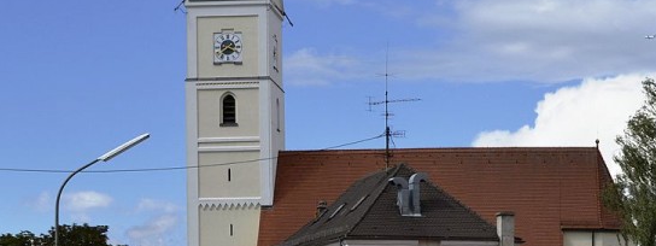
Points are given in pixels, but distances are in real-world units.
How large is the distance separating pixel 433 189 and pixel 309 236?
5641 millimetres

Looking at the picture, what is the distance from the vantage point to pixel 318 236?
225ft

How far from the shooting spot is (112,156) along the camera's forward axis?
35716mm

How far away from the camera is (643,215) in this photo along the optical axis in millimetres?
70662

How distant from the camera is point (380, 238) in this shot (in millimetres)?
64926

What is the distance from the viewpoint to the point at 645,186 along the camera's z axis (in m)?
72.4

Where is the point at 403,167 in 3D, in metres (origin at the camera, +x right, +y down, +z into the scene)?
(2.80, 1.64, 70.36)

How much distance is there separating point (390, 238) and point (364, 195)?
19.8 feet

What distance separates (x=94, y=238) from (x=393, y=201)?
16.4 meters

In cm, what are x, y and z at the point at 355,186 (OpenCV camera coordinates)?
(112, 262, 7842)

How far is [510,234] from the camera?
66.4 metres

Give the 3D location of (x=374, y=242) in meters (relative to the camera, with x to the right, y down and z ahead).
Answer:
(1.59, 4.12, 64.93)

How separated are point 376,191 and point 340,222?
1.80 m

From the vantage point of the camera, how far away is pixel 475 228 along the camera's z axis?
217 feet

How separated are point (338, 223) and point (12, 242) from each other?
1628cm

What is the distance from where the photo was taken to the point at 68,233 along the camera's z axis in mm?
77549

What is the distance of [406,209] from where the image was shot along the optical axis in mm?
66465
